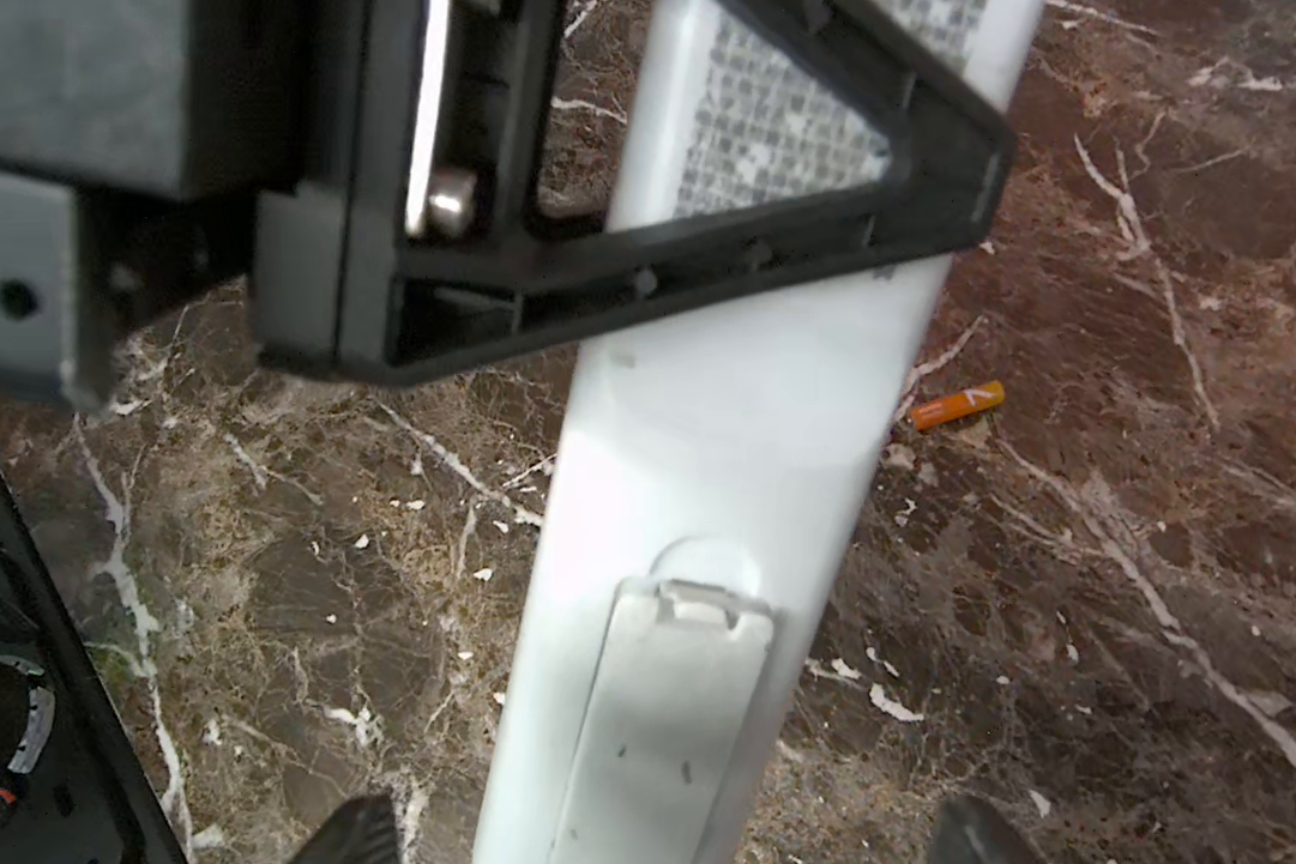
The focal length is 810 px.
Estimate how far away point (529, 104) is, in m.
0.089
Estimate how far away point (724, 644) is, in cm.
12.5
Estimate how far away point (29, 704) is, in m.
0.372
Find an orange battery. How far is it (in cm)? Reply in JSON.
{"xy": [981, 397], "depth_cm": 36.8}
